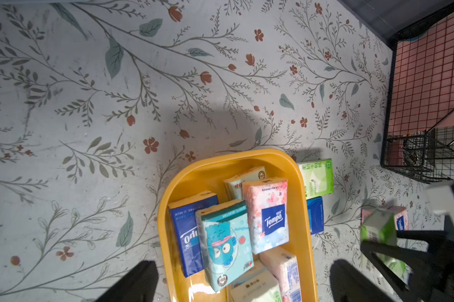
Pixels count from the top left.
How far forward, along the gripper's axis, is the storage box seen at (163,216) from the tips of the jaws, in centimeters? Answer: 5.5
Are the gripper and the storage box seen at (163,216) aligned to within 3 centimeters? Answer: No.
